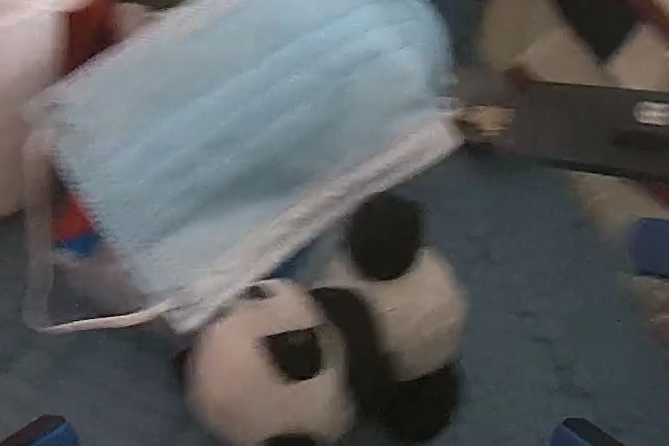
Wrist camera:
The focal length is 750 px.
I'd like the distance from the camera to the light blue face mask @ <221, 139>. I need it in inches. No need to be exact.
10in.
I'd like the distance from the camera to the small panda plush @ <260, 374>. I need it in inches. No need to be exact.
9in.
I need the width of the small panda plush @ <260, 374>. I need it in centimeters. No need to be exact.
5cm.
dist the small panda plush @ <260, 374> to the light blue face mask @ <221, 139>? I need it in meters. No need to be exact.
0.08m.
